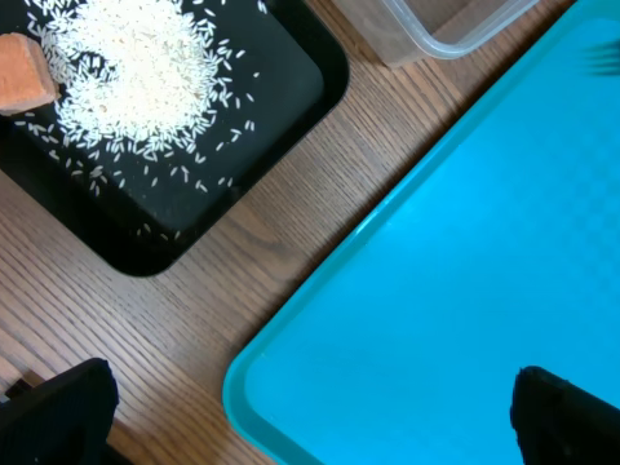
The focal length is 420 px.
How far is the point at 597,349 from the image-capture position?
1.093ft

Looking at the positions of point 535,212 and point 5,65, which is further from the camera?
point 535,212

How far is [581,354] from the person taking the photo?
0.333 meters

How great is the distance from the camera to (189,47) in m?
0.262

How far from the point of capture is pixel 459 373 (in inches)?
12.87

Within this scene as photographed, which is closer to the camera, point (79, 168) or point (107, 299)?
point (79, 168)

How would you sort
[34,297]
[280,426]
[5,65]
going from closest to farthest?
[5,65] → [34,297] → [280,426]

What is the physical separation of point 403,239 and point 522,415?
8.42 inches

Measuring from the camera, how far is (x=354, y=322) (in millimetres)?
311

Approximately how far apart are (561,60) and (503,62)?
4.1 centimetres

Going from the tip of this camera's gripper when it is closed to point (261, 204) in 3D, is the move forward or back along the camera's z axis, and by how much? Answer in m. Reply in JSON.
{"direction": "forward", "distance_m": 0.195}

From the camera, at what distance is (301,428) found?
324mm

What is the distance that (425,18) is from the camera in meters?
0.274

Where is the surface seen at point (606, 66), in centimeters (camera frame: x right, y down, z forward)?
(20.7, -11.6, 28.8)

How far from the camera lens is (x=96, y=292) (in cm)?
29.2

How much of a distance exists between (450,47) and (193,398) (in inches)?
11.29

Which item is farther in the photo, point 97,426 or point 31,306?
point 31,306

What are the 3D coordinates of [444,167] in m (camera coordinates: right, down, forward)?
(0.095, -0.046, 0.293)

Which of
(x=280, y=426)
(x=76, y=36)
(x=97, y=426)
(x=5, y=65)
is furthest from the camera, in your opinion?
(x=280, y=426)

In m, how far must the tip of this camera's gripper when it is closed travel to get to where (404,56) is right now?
0.208

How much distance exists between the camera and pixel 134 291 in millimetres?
295

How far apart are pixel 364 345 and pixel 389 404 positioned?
5.6 centimetres

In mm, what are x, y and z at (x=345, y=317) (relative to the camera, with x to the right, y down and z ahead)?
(26, 62, 309)

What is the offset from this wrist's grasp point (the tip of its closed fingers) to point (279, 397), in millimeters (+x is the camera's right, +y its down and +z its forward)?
(-23, 91, 222)

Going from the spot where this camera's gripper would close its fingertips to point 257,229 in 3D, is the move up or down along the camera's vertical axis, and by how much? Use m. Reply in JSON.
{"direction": "up", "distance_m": 0.036}

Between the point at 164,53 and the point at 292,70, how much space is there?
0.263 ft

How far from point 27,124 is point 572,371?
43.7 centimetres
